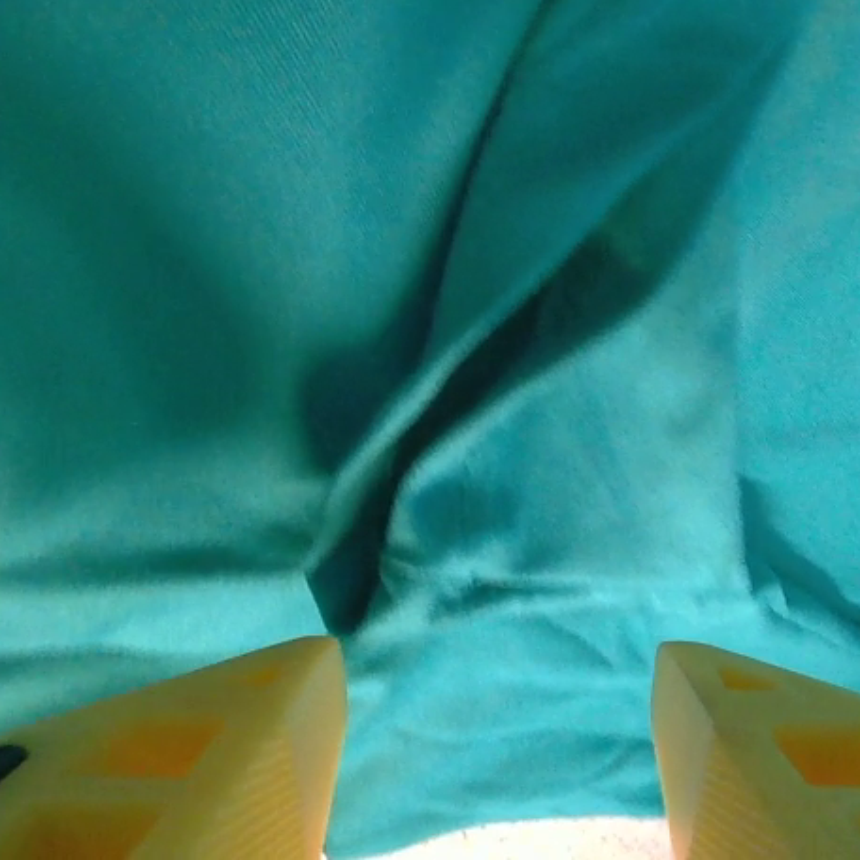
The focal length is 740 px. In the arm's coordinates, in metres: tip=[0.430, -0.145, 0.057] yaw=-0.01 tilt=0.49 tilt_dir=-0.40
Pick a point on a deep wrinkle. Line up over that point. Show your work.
Deep wrinkle: pixel (453, 387)
Spot straight below the gripper: (418, 528)
Gap right in the picture ≈ 0.010 m
Gap up in the picture ≈ 0.018 m
Picture right, in the arm's axes = (cos(yaw), sin(yaw)) = (cos(-0.01), sin(-0.01)) = (1.000, -0.010)
Picture up, in the arm's axes = (-sin(yaw), cos(yaw)) = (0.010, 1.000)
Move = gap right × picture right + gap up × picture up = 0.010 × (1.000, -0.010) + 0.018 × (0.010, 1.000) = (0.010, 0.018) m
Target = tip + move = (0.430, -0.145) + (0.010, 0.018) = (0.440, -0.127) m
Length of the move = √(0.010² + 0.018²) = 0.021 m
Already lined up (within 0.02 m)? 0.021 ≥ 0.02, so no
